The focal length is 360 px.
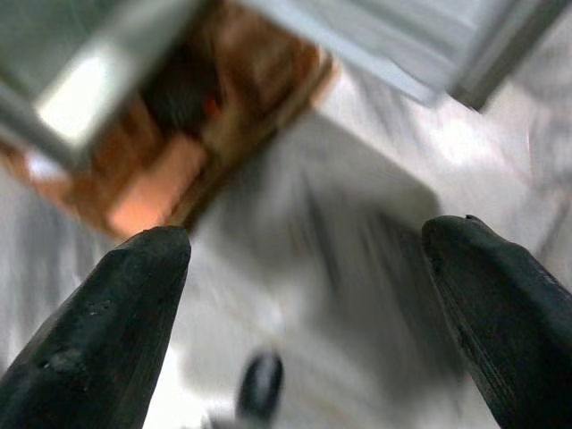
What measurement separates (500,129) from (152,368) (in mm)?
855

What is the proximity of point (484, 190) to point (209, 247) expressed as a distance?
542mm

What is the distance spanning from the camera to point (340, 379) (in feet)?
1.974

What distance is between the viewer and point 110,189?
0.585m

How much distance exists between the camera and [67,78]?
38.4 cm

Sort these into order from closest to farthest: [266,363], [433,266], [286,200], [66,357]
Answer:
[66,357] < [433,266] < [266,363] < [286,200]

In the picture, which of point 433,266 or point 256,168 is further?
point 256,168

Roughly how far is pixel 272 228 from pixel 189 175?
0.175 meters

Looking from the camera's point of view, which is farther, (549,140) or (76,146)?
(549,140)

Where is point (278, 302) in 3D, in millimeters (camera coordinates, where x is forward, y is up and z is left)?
(636, -160, 11)

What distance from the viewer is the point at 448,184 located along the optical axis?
714 millimetres

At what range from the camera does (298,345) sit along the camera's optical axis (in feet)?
2.019

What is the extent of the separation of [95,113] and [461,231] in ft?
1.469

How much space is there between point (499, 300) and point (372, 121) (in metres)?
0.729

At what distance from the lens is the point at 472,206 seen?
699mm

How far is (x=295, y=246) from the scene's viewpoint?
0.666 m

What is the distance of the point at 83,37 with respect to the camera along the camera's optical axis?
37.5 cm

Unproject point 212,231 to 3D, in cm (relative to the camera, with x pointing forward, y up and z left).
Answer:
(66.9, -3.8, 13.3)

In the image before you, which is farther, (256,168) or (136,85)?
(256,168)

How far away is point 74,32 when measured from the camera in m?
0.365

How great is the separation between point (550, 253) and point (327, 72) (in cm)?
55.7

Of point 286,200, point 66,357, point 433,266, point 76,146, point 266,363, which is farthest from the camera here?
point 286,200

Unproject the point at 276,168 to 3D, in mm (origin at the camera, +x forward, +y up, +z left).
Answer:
(717, 84, 15)
